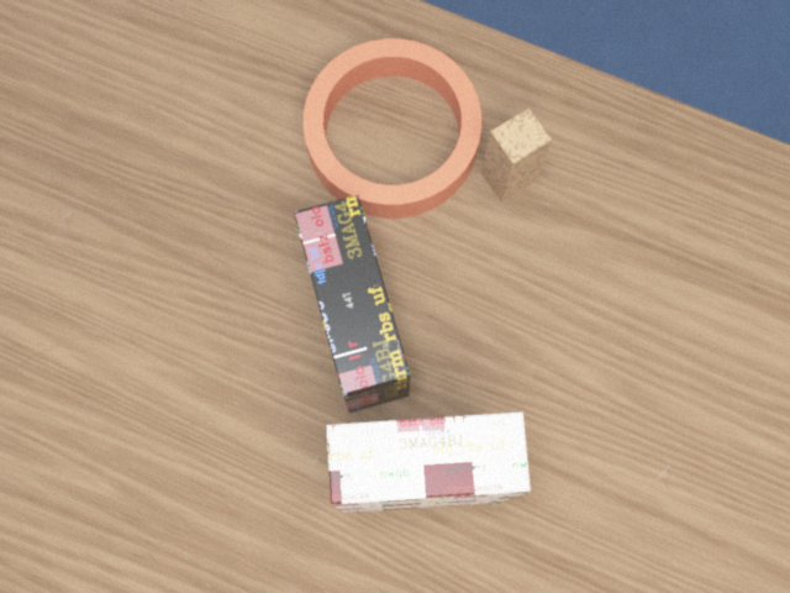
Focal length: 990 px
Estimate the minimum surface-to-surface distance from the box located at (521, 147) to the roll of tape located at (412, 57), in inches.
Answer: 0.2
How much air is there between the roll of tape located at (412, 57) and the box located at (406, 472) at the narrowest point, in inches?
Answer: 5.0
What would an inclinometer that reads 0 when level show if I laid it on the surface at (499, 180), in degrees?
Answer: 90
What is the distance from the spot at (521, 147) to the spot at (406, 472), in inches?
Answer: 7.3
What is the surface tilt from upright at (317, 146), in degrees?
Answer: 90
